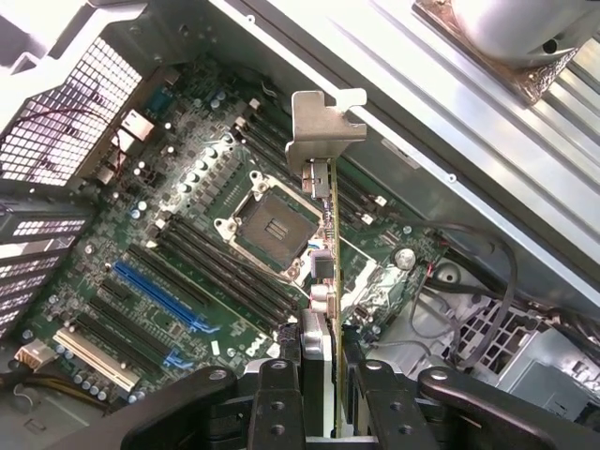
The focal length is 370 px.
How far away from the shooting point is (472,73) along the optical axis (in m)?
0.371

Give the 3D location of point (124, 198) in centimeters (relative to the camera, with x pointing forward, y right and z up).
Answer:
(34.0, -16.2, 2.9)

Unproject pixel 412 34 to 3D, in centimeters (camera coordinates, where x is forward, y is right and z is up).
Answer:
(36.7, 11.4, 19.6)

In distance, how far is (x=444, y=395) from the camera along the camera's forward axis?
0.093m

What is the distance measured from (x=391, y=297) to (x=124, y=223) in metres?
0.262

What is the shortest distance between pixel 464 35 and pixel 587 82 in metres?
0.139

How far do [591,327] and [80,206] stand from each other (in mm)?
421

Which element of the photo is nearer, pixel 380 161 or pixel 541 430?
pixel 541 430

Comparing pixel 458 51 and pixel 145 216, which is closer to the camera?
pixel 145 216

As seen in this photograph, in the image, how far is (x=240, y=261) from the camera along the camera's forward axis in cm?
34.4

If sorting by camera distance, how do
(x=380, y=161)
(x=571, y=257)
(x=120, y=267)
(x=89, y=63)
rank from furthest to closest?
(x=120, y=267) > (x=380, y=161) > (x=89, y=63) > (x=571, y=257)

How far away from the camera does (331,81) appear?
19.7cm

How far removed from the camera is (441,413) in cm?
9.4

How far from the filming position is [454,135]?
1.227ft

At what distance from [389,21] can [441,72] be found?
0.073 meters

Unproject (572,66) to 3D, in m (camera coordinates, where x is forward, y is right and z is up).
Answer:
(0.373, 0.279, 0.167)

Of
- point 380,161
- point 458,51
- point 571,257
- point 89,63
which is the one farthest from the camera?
point 458,51

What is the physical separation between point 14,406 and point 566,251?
0.412 metres

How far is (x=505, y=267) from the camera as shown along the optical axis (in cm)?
28.9

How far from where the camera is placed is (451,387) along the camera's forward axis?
9.3 centimetres

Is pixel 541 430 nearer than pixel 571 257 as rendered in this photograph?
Yes

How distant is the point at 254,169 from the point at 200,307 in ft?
0.456

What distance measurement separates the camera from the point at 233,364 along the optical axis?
1.154 feet
